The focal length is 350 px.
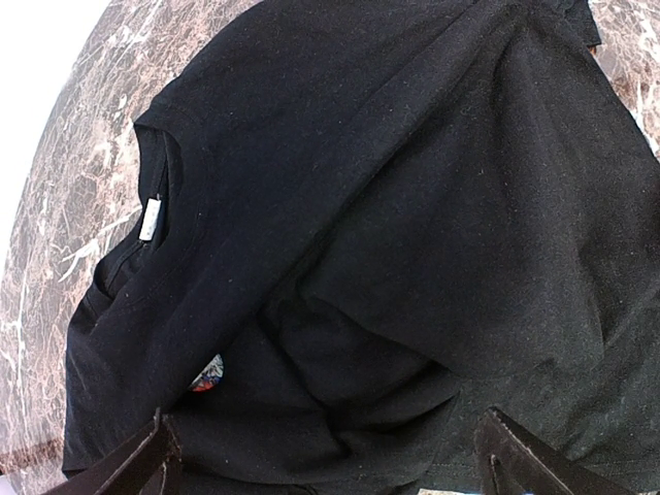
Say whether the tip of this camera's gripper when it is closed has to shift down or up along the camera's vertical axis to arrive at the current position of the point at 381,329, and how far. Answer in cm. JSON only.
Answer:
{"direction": "up", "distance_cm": 1.9}

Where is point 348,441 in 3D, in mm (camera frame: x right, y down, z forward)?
(13, 93, 153)

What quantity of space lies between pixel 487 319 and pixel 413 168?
8.6 centimetres

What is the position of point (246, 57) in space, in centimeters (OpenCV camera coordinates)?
(-5.2, -13.5, 22.1)

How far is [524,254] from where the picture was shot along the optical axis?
5.40 inches

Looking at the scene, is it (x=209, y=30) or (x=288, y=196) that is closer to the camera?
(x=288, y=196)

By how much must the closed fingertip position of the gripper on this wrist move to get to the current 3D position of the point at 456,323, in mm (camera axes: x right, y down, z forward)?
(54, -23, 45)

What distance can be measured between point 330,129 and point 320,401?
0.156 metres

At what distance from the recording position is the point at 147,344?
21.2cm

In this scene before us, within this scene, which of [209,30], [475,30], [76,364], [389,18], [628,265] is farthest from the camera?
[209,30]

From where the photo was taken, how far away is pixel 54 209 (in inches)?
12.28

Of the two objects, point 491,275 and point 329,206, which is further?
point 329,206

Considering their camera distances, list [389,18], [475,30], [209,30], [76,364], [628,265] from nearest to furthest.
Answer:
[628,265]
[475,30]
[389,18]
[76,364]
[209,30]

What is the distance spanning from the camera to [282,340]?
0.639 feet

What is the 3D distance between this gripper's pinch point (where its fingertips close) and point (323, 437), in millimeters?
74

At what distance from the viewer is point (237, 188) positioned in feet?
0.734

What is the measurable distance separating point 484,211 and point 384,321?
0.070 metres

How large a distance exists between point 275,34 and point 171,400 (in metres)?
0.251

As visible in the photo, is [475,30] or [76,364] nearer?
[475,30]

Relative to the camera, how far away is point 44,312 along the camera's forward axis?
304 millimetres

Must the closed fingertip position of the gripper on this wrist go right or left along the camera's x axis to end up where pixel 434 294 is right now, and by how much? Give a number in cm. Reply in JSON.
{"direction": "right", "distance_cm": 4.6}

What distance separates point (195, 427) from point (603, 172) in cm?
28.5

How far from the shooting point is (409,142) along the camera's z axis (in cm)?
18.2

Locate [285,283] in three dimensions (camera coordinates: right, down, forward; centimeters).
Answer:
(-2.0, 1.9, 19.7)

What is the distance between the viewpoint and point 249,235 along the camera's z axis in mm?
191

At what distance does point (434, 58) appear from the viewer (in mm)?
171

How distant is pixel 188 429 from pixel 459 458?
164 mm
